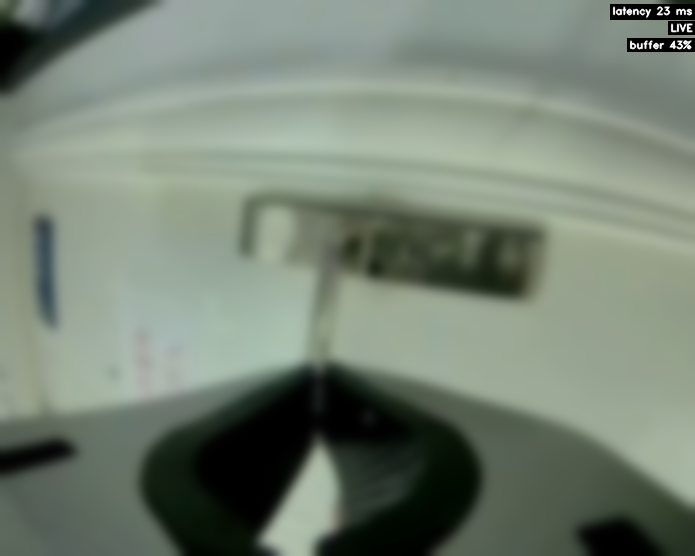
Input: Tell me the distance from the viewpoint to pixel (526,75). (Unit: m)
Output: 0.19
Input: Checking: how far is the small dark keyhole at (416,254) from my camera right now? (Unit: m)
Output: 0.27
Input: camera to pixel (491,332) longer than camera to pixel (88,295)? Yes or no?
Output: No.
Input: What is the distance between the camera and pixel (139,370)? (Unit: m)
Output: 0.41
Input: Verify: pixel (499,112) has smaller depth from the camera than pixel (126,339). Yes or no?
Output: Yes.
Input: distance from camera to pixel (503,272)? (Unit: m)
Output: 0.26
